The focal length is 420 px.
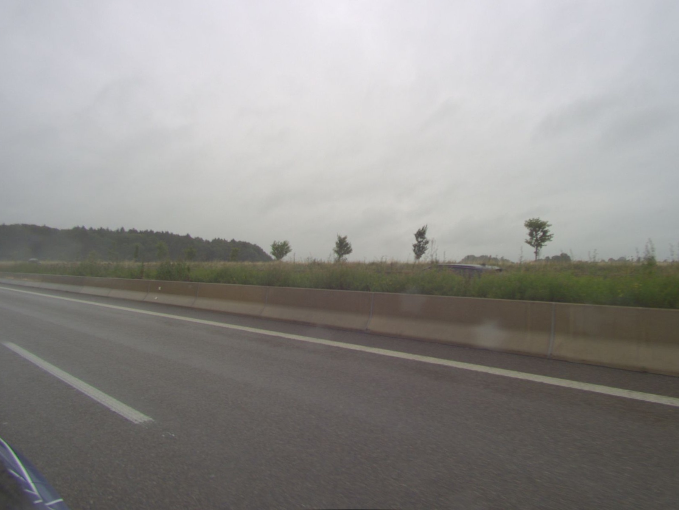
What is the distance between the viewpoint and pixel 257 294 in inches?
440

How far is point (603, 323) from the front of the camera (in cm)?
577

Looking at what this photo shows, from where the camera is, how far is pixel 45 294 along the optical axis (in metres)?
21.5

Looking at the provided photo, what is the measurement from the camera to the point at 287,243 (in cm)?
5050

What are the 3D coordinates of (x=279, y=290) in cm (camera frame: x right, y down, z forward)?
(-149, 87, 1066)

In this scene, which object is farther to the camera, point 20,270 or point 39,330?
point 20,270

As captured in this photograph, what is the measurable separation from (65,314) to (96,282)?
720cm

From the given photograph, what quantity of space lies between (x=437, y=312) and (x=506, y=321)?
1.22m

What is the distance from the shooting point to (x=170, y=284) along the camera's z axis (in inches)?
577

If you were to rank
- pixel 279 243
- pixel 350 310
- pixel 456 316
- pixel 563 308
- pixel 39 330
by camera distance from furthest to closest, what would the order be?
pixel 279 243
pixel 39 330
pixel 350 310
pixel 456 316
pixel 563 308

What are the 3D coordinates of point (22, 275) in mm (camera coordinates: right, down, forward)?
(-20502, 1264, 28238)

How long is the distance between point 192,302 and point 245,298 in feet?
8.95

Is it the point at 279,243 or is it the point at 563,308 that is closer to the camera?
the point at 563,308

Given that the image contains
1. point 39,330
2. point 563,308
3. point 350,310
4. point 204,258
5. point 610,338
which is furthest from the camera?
point 204,258

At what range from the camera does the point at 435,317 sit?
7.48 metres

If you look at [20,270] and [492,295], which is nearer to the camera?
[492,295]

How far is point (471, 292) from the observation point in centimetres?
751

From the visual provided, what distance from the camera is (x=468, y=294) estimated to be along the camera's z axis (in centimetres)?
750

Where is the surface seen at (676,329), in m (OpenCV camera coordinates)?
(4.25, 0.91, 5.17)

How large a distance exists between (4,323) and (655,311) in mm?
13812

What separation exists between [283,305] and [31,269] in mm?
27332

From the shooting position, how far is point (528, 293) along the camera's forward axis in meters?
6.91

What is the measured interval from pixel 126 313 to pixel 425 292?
923 centimetres
